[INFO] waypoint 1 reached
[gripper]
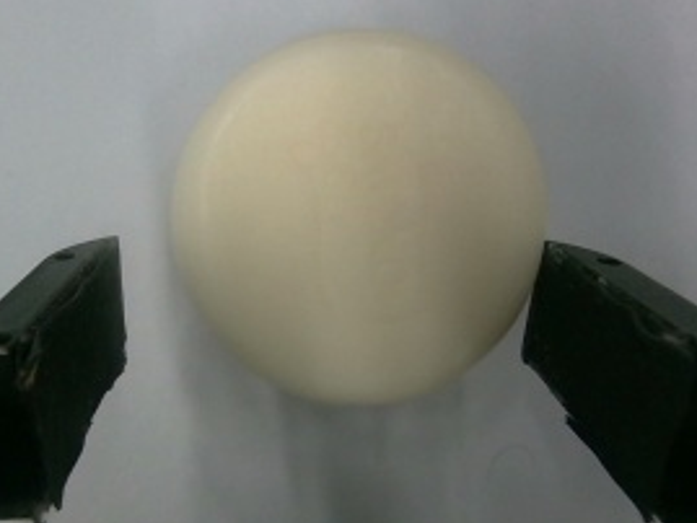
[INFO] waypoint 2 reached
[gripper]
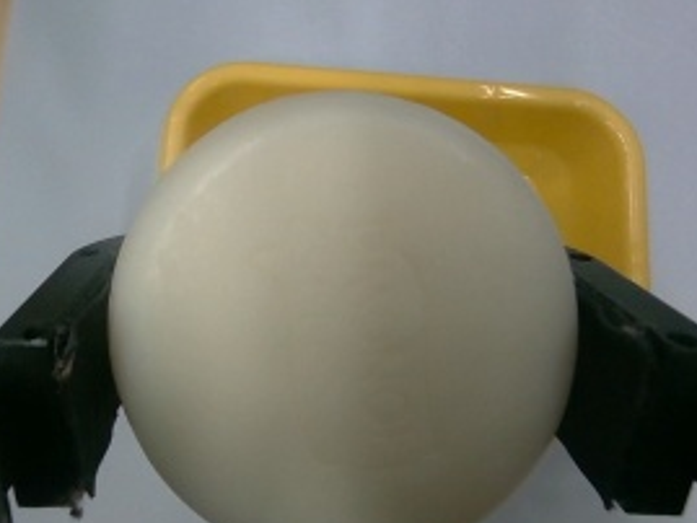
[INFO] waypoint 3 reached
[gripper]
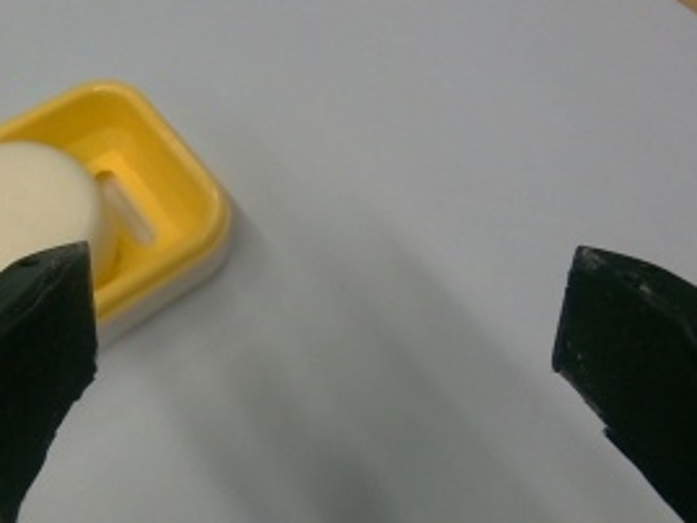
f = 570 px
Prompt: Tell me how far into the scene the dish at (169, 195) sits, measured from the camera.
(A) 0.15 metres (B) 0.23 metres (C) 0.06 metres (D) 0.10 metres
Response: (B) 0.23 metres

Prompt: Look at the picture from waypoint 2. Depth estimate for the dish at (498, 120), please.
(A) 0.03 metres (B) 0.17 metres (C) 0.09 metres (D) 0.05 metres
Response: (B) 0.17 metres

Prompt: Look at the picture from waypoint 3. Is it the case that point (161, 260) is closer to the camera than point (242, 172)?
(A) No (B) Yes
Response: (B) Yes

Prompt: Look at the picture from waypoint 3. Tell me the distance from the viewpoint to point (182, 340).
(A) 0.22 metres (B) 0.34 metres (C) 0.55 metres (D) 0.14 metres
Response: (A) 0.22 metres

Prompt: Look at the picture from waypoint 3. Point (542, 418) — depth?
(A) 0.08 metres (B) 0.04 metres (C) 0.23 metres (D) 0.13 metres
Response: (C) 0.23 metres

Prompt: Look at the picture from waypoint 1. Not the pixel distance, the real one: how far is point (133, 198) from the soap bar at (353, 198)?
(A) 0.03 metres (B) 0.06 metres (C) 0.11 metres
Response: (B) 0.06 metres

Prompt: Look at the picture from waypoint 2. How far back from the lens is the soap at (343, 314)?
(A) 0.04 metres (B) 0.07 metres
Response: (B) 0.07 metres

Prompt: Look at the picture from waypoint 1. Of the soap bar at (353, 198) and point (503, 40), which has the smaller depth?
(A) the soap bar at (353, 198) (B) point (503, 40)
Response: (A) the soap bar at (353, 198)

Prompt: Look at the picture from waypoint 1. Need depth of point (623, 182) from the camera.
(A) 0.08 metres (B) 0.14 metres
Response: (B) 0.14 metres

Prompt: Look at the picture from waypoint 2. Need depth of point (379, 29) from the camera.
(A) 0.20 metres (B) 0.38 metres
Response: (A) 0.20 metres

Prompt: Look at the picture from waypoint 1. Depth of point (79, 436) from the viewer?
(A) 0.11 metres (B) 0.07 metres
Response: (B) 0.07 metres

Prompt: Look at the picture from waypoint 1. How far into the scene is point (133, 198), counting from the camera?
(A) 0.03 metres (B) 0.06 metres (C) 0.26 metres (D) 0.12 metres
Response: (D) 0.12 metres

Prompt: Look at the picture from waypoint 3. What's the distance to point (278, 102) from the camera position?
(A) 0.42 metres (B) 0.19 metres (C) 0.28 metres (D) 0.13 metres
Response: (C) 0.28 metres

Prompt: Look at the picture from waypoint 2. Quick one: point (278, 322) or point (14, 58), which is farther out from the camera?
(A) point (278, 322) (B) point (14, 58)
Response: (B) point (14, 58)

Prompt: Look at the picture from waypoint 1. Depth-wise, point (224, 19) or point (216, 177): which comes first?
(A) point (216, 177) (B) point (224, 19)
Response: (A) point (216, 177)

